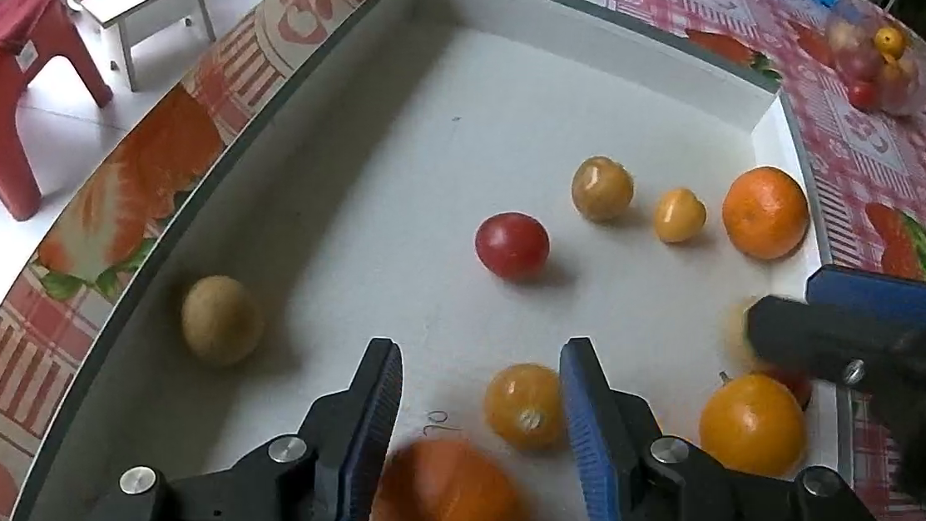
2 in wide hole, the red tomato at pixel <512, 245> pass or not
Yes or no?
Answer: Yes.
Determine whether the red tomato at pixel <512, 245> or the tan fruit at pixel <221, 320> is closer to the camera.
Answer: The tan fruit.
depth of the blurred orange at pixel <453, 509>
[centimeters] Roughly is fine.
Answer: 9 cm.
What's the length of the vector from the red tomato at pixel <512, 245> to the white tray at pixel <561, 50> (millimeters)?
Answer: 147 mm.
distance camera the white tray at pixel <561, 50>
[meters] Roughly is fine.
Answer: 0.26 m.
